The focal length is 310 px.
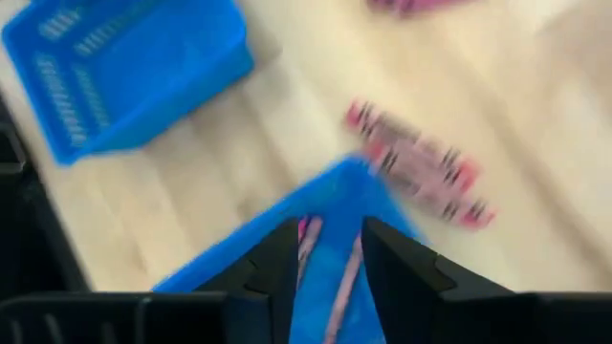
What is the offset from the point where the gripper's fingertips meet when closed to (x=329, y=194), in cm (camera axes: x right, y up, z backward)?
(0.5, 0.5, -8.3)

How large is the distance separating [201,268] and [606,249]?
232 millimetres

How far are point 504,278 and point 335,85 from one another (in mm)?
163

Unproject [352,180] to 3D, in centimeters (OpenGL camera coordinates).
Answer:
(2.8, -0.4, -17.9)

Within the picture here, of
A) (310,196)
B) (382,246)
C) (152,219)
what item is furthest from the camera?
(152,219)

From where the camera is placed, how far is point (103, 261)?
25.4cm

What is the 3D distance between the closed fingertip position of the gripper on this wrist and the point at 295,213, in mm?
80

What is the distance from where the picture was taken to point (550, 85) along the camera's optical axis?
0.186 m

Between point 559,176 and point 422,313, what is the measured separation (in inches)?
6.96

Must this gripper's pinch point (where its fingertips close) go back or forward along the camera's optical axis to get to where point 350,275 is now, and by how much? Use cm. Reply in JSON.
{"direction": "forward", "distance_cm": 9.8}

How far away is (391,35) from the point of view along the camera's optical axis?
208 mm

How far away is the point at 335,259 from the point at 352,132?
8.7cm

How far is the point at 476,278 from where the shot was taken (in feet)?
0.208

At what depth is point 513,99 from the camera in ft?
0.624

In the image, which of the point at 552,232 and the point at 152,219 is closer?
the point at 552,232

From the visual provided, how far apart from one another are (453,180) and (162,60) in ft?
0.763

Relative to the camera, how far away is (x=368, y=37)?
0.212 meters

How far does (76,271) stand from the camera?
25.9 centimetres

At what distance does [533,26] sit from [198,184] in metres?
0.248

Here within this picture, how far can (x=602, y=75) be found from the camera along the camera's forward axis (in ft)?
0.591

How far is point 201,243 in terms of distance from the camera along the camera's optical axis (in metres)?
0.235

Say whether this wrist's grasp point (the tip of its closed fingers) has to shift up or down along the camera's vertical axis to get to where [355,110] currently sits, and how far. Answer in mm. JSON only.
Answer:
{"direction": "up", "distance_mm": 61}

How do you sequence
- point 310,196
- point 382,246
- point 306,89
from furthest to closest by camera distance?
point 306,89 → point 310,196 → point 382,246

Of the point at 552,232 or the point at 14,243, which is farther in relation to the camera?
the point at 14,243

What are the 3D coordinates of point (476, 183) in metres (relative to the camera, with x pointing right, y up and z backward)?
(0.108, -0.007, -0.193)

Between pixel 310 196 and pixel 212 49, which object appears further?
pixel 212 49

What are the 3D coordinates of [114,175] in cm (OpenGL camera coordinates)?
(-15.7, -0.2, -25.5)
